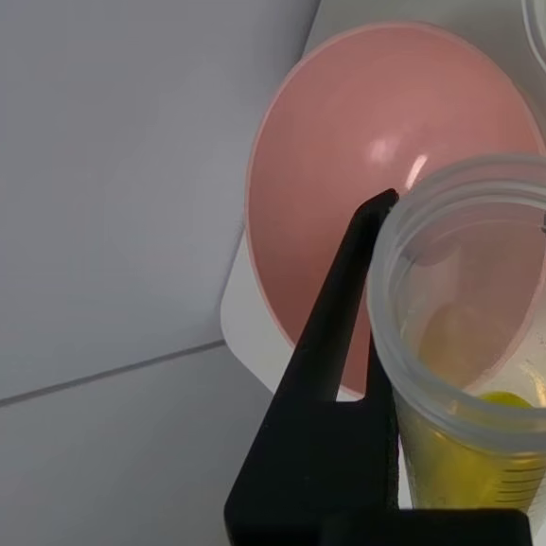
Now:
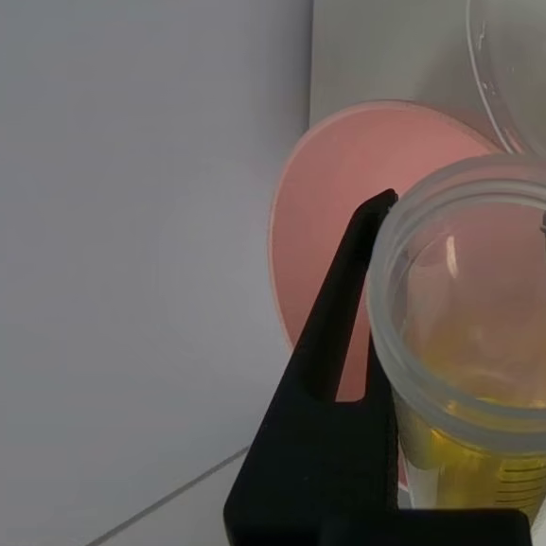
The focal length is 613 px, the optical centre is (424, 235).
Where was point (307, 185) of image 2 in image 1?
[308, 92]
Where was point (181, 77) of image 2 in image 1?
out of view
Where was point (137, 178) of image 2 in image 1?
[142, 49]
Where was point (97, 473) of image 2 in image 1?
[9, 331]
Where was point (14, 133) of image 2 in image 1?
out of view
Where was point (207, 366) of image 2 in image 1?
[142, 260]
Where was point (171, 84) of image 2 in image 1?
out of view
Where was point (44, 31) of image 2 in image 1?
out of view
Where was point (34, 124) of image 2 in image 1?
out of view
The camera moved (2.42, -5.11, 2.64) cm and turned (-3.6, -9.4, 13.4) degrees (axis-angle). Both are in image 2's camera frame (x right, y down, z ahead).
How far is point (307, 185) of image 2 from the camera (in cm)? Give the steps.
Match in image 1: (308, 92)
Lens distortion: small
With the camera's turn undone = (308, 92) rotated by (3.6, 9.4, -13.4) degrees = (374, 74)
Disparity in y = 74 - 185 = -111 px
Pixels from centre = 74 - 235 = -161 px
Depth = (focal length * move down - pixels from centre * move ahead) / disparity = (613 * (-5.11) - (-161) * 2.64) / (-111) = (-3132.43 - (-425.04)) / (-111) = -2707.39 / (-111) = 24.4 cm
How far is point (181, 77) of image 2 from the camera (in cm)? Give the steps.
Match in image 1: out of view, so can't triangulate
Depth ≈ 26.4 cm
